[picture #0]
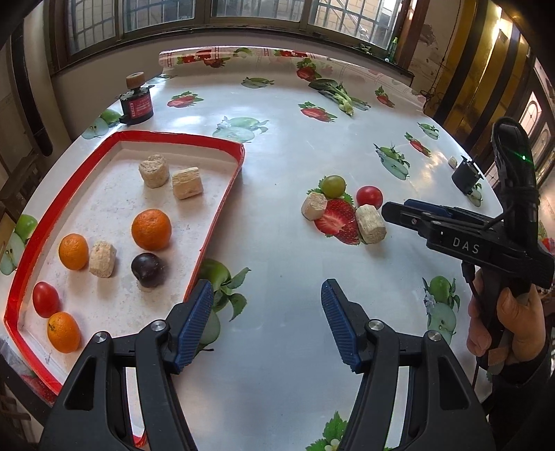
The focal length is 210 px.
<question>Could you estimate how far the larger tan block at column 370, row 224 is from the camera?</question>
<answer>Around 19.6 centimetres</answer>
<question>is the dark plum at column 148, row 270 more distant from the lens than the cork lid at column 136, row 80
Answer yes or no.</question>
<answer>No</answer>
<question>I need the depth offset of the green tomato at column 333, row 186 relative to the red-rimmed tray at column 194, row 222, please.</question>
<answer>Around 3.0 centimetres</answer>
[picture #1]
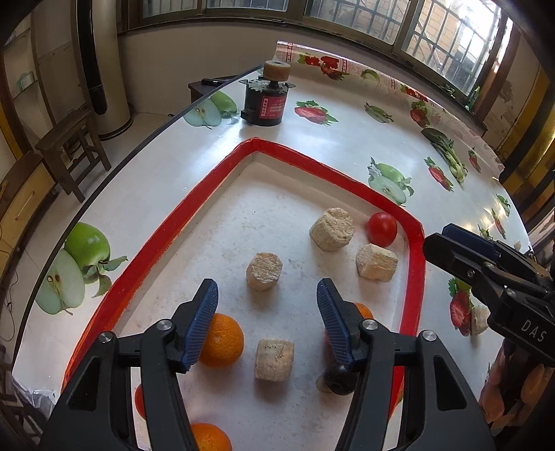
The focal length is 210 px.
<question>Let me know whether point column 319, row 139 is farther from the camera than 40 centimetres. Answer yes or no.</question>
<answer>No</answer>
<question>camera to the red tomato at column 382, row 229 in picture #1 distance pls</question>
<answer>Around 17.3 centimetres</answer>
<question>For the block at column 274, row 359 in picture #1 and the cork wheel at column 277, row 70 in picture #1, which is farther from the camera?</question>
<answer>The cork wheel</answer>
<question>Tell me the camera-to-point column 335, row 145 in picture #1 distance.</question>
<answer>Around 27.4 centimetres</answer>
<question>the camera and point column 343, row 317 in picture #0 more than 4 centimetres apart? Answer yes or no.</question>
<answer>Yes</answer>
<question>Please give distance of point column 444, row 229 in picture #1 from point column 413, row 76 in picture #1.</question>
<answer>Around 125.9 centimetres</answer>
